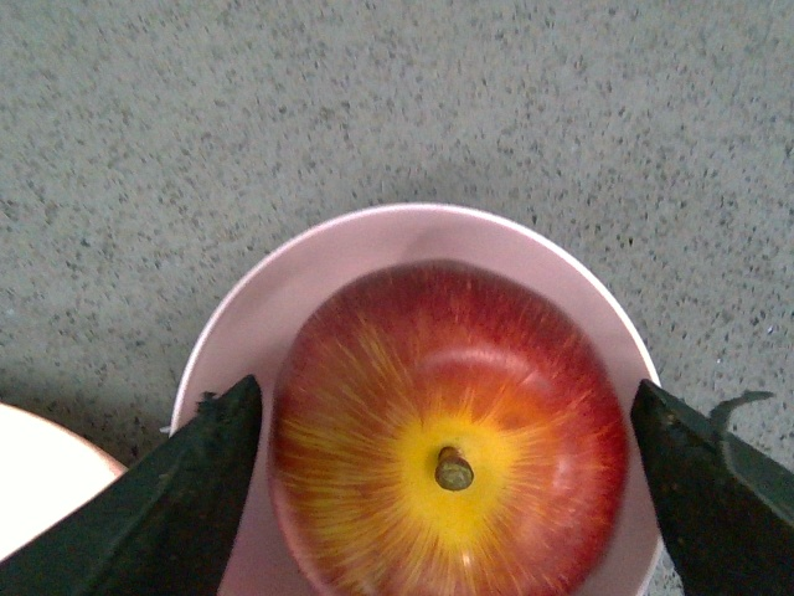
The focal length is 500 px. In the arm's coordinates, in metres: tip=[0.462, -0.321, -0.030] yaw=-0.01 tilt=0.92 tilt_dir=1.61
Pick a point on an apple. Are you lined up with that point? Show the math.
Apple: at (449, 467)
Where the gripper would land, going straight down: (446, 395)
Offset right in the image ≈ -0.001 m
Offset up in the image ≈ -0.016 m
Image right, in the arm's axes = (cos(yaw), sin(yaw)) = (cos(-0.01), sin(-0.01)) = (1.000, -0.010)
Image up, in the arm's axes = (-sin(yaw), cos(yaw)) = (0.010, 1.000)
Move = offset right · image right + offset up · image up = -0.001 · (1.000, -0.010) + (-0.016) · (0.010, 1.000) = (-0.001, -0.016) m
Target = tip + move = (0.462, -0.321) + (-0.001, -0.016) = (0.461, -0.337) m
Length of the move = √((-0.001)² + (-0.016)²) = 0.016 m
Lined up (within 0.02 m)? 0.016 < 0.02, so yes
